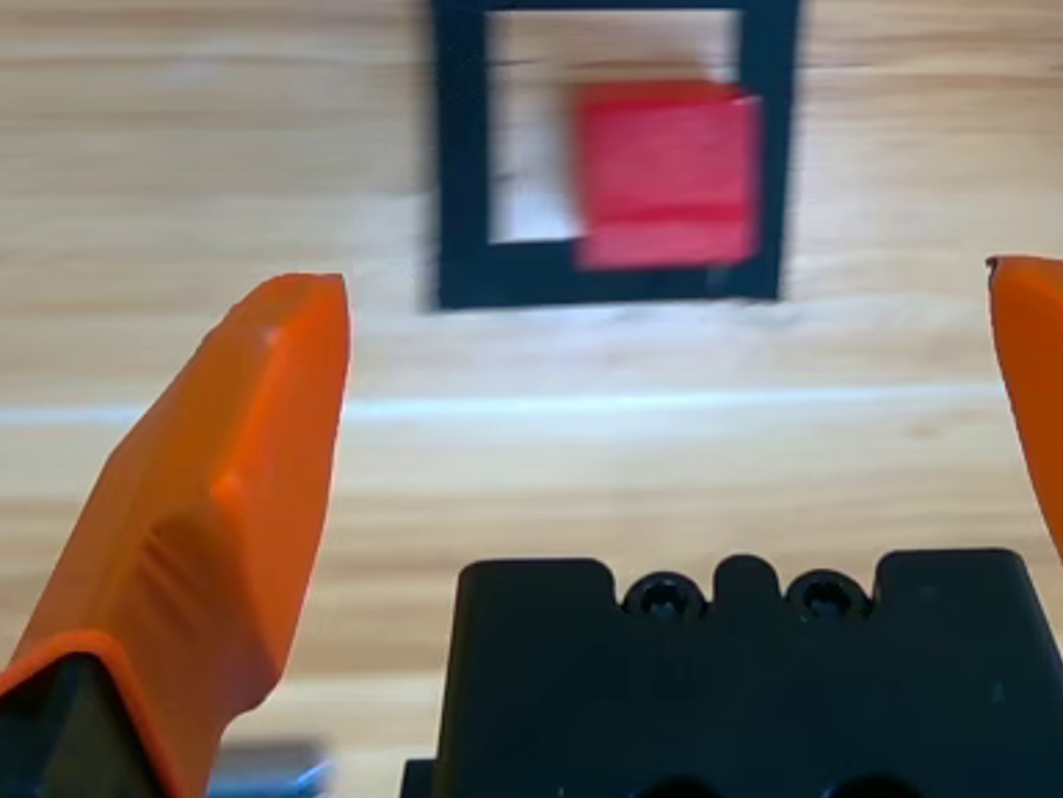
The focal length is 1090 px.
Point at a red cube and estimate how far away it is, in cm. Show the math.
Position in the image: (666, 147)
Opposite edges: (668, 84), (668, 266)
Size in the image = 266 - 84 = 182 px
Real size ≈ 4.8 cm
Depth = focal length × real size / size in the image = 1090 × 4.8 / 182 = 28.7 cm
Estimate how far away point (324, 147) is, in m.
0.29
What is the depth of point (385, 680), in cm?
33.3
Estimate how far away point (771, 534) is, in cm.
33.3
